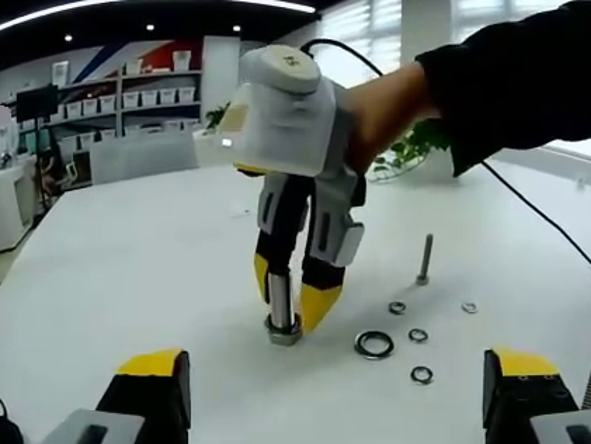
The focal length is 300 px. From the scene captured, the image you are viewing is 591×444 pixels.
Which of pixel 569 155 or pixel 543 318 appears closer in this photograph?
pixel 543 318

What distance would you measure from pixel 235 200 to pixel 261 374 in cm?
50.1

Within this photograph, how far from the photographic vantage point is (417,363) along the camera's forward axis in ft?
0.685

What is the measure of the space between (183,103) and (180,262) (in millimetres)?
5856

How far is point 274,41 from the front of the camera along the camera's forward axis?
563.2 cm

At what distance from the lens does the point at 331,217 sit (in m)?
0.202

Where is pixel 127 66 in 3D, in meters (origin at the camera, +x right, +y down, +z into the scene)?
(-3.247, -2.860, 4.368)

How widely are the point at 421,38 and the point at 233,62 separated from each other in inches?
168.46

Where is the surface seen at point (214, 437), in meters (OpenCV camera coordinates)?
(-0.058, 0.139, 0.151)

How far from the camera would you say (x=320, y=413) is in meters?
0.172

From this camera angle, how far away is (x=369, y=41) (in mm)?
3308

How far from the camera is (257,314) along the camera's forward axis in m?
0.283

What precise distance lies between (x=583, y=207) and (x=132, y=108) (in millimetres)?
6118

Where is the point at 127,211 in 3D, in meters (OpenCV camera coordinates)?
(-0.390, -0.025, 0.607)

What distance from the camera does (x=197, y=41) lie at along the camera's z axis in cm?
498.5

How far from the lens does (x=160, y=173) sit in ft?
3.628

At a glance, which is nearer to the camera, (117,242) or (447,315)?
(447,315)

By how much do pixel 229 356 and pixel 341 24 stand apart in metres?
4.759

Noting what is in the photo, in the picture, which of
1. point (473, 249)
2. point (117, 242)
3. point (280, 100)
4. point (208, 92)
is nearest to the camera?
point (280, 100)

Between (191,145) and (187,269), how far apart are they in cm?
93.4

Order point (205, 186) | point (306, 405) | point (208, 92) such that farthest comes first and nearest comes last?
1. point (208, 92)
2. point (205, 186)
3. point (306, 405)

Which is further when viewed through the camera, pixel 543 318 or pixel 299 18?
pixel 299 18

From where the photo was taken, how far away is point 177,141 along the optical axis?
1140 mm
